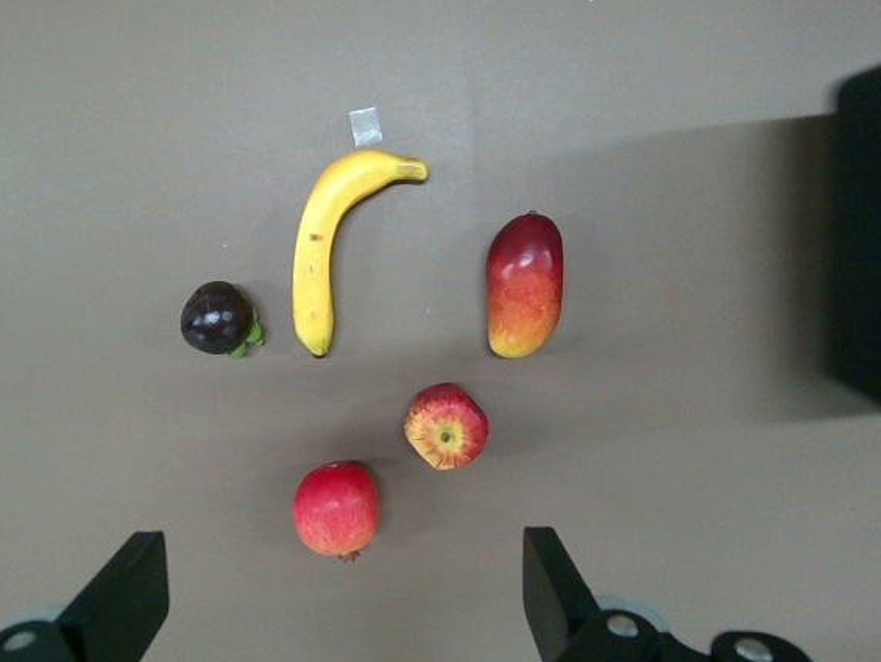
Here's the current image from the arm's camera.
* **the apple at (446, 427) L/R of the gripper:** right
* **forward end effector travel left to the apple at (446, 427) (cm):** 33.2
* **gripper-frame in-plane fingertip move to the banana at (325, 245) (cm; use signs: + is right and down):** [-4.2, -8.9]
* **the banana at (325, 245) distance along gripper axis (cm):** 35.1
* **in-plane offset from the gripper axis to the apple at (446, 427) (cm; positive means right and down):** [5.9, 6.0]
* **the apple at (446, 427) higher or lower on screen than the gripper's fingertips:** higher
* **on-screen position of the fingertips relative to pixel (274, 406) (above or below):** below
